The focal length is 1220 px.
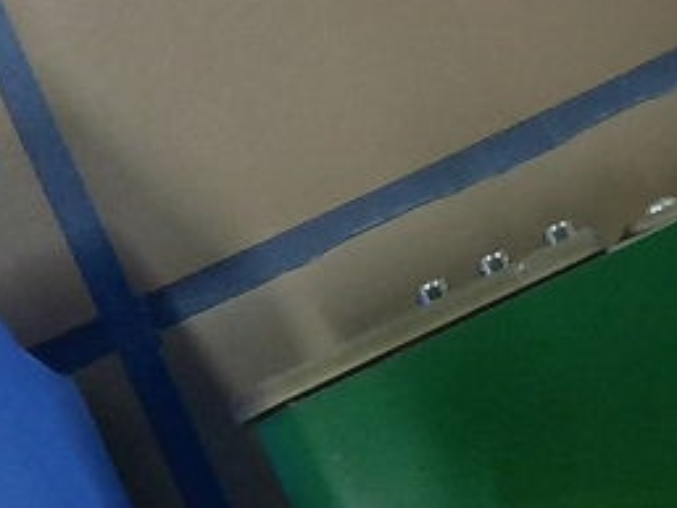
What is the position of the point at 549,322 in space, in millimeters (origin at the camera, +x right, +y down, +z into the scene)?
(41, 13, 233)

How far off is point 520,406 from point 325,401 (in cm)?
3.8

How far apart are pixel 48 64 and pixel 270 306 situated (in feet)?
0.280

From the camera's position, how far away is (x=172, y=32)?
13.02 inches

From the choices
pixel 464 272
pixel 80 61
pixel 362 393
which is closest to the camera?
pixel 362 393

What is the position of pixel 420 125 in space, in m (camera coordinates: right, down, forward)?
(0.021, -0.033, 0.317)

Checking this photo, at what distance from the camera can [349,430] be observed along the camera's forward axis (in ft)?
0.777

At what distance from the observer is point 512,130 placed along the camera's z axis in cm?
31.3

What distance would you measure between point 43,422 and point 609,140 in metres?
0.151

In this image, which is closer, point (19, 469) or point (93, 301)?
point (19, 469)

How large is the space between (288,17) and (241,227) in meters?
0.056

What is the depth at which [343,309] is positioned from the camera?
0.314 meters

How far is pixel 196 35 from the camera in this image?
33.0 cm

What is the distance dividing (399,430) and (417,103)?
11.0 centimetres

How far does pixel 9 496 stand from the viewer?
0.238 meters

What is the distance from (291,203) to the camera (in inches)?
12.59

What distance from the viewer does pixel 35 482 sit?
0.256 metres

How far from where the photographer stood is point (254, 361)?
12.45 inches

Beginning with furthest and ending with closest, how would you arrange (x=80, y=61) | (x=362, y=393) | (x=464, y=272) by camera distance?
(x=80, y=61) → (x=464, y=272) → (x=362, y=393)

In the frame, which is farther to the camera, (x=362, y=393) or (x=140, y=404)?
(x=140, y=404)

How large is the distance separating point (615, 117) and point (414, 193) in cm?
5.5

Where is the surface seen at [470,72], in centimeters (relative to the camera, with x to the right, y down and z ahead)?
(3.4, -4.7, 31.6)

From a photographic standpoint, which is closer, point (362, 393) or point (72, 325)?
point (362, 393)
